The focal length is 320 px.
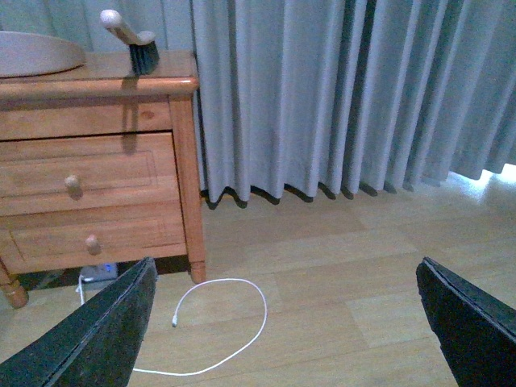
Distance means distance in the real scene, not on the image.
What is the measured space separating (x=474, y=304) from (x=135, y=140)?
59.8 cm

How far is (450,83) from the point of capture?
3.129 feet

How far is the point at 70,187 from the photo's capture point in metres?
0.599

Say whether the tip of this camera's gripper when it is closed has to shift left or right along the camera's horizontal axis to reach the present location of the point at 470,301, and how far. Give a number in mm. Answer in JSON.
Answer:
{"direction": "right", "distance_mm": 45}

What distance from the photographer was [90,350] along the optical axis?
6.8 cm

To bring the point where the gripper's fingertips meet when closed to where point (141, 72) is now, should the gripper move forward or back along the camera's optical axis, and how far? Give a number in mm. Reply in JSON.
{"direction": "forward", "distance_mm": 471}

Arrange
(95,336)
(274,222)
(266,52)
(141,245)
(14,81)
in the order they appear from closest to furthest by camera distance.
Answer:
(95,336) < (14,81) < (141,245) < (266,52) < (274,222)

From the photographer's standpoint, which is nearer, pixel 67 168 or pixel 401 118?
pixel 67 168

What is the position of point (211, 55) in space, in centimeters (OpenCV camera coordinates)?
(-12.0, -36.8, 83.3)

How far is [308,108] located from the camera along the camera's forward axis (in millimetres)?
949

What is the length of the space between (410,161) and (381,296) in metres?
0.488

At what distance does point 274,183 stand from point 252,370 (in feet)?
1.795

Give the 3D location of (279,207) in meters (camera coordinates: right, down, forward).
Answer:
(0.077, 0.037, 1.148)

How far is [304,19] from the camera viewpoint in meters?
0.853

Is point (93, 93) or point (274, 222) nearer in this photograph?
point (93, 93)

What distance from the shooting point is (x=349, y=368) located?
0.657 metres

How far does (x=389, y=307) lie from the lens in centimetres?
80.1

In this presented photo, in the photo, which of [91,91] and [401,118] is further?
[401,118]

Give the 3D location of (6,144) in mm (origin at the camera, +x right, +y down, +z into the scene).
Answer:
(-437, -91, 553)

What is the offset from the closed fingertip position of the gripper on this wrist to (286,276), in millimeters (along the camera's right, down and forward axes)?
(69, 198, 787)

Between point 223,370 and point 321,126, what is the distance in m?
0.691

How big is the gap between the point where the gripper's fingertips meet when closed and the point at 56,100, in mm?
579

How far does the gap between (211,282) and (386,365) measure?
1.505 feet

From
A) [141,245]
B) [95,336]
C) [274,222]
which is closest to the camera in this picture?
[95,336]

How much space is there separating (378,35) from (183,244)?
747 millimetres

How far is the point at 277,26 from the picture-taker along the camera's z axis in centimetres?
84.9

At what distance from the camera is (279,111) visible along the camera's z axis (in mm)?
910
